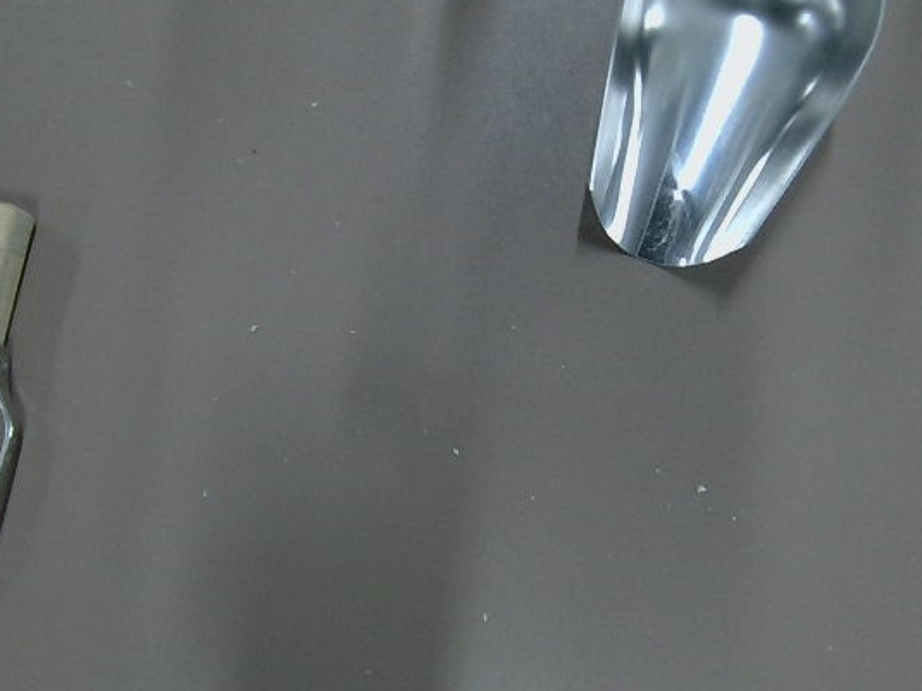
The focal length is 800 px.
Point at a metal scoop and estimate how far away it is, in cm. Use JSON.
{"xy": [731, 109], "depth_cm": 32.7}
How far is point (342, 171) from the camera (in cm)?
35.5
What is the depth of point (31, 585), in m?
0.344
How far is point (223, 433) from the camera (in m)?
0.347
